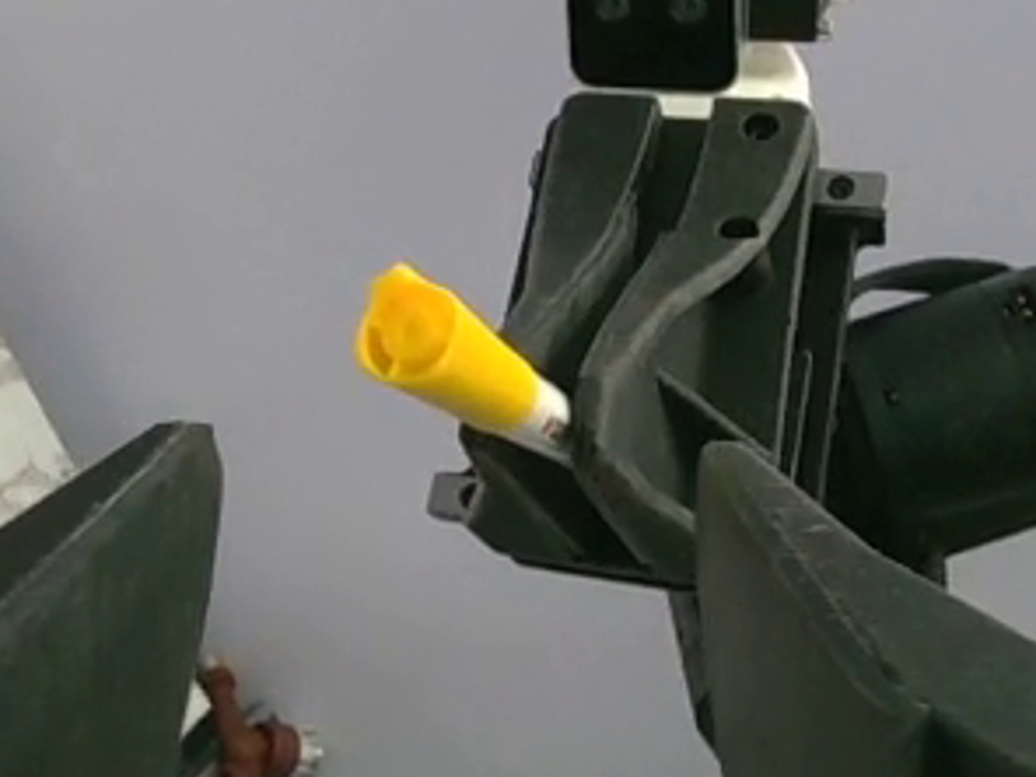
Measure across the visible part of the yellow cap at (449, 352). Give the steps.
Actual size ≈ 1.1 cm
Edges: (426, 399), (472, 308)
Apparent size = √((472 − 426)² + (399 − 308)²) = 102 px
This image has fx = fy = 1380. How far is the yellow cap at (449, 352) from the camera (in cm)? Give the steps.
Depth = focal length × actual size / apparent size = 1380 × 1.1 / 102 = 14.9 cm
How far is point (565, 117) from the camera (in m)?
0.302
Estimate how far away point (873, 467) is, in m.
0.348
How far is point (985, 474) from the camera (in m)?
0.347
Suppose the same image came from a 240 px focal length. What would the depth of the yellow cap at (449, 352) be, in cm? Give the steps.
Depth = focal length × actual size / apparent size = 240 × 1.1 / 102 = 2.6 cm
